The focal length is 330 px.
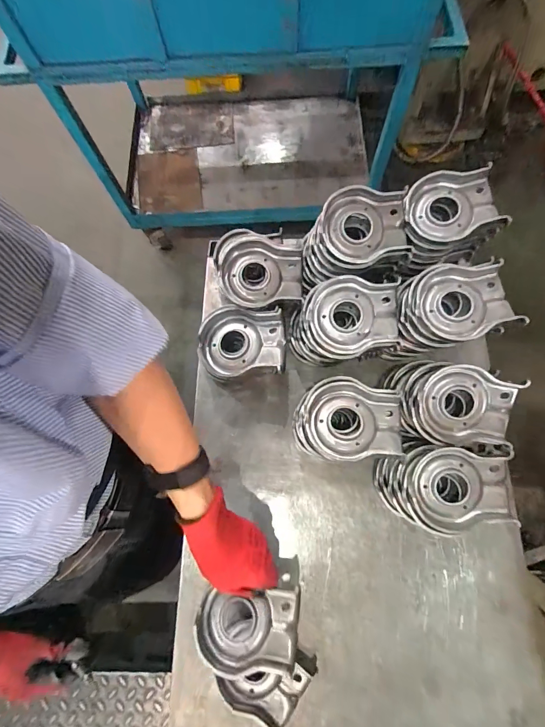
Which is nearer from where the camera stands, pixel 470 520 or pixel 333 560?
pixel 470 520

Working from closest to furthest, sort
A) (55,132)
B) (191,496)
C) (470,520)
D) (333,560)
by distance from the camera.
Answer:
1. (191,496)
2. (470,520)
3. (333,560)
4. (55,132)

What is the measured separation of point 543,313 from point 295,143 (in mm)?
1640

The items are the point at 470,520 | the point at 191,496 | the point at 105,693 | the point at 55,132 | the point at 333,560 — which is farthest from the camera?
the point at 55,132

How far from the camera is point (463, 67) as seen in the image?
1610mm

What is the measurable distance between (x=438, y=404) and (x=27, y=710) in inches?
47.19

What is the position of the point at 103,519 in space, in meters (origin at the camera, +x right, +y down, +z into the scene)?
(-0.191, 0.176, 0.376)

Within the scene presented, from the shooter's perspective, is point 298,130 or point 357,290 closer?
point 357,290

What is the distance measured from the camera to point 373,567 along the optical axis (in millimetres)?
494

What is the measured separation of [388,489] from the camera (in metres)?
0.478

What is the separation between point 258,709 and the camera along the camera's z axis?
0.431 meters

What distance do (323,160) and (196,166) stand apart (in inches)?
22.30

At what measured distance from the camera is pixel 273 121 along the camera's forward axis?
5.000ft

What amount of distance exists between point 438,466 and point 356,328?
0.691 ft

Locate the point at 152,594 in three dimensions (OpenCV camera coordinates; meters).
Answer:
(-0.396, 0.764, 1.103)

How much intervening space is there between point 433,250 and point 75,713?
1281 mm

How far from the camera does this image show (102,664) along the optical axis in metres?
0.865

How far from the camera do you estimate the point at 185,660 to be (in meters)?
0.475

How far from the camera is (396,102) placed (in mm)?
1301

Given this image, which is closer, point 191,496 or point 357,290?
point 191,496

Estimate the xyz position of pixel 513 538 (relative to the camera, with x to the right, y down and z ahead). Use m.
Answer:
(0.355, 0.258, 0.492)

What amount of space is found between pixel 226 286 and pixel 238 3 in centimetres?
94.8

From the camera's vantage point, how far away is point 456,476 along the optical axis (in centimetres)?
43.7
